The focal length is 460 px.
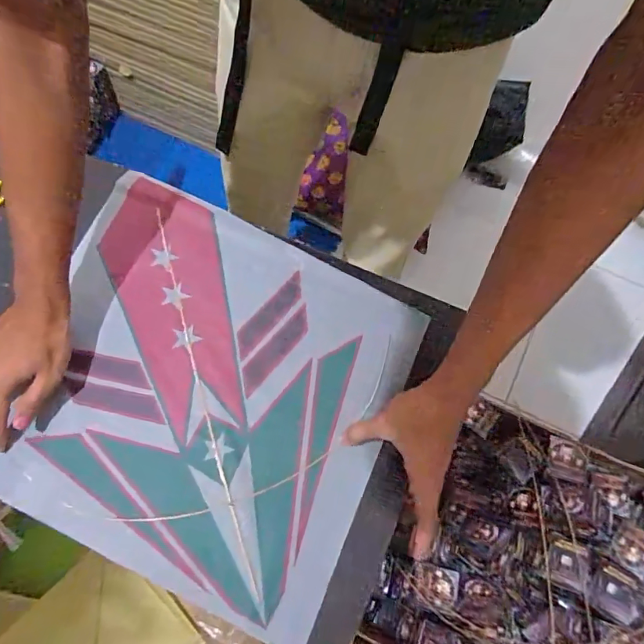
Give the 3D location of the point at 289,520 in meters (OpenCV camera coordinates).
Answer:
(-0.035, 0.201, 0.450)

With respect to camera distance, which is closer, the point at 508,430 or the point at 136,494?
the point at 136,494

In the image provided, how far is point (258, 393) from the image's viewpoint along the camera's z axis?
489 mm

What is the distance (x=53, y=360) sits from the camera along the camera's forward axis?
1.394ft

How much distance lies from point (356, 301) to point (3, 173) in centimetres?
36.6

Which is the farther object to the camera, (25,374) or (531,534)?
(531,534)

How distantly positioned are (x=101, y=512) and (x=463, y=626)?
1.854 ft

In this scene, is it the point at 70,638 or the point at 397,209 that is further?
the point at 70,638

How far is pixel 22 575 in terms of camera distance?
89.7cm

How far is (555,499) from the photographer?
2.413 feet

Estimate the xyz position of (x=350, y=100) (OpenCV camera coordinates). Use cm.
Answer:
(2.7, -24.4, 53.0)

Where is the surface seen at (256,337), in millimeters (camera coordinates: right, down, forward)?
(-76, 19, 514)

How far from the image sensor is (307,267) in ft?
1.773

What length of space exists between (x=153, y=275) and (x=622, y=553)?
784 millimetres

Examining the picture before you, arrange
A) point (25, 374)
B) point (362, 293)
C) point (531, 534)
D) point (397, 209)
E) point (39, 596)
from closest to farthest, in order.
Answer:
point (25, 374)
point (362, 293)
point (397, 209)
point (531, 534)
point (39, 596)

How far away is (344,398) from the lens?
0.500 meters

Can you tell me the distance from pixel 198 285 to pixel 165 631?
88.2cm

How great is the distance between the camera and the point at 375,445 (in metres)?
0.485

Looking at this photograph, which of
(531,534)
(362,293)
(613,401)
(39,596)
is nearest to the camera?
(362,293)

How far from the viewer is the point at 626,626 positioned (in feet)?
2.257

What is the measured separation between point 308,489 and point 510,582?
45.2cm

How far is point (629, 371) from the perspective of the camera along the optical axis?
132.2cm

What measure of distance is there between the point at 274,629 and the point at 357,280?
370 mm
